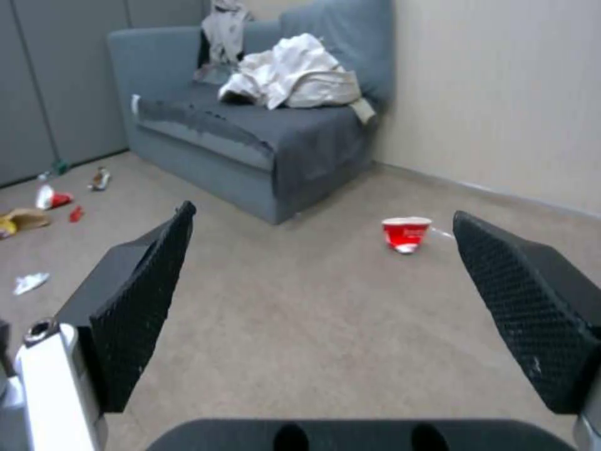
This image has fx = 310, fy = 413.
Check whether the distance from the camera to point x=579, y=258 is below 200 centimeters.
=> yes
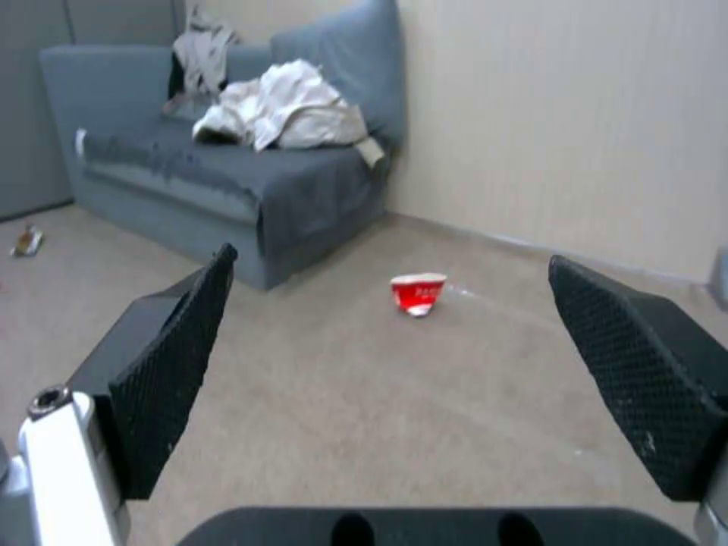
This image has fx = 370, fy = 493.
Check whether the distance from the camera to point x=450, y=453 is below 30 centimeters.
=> no
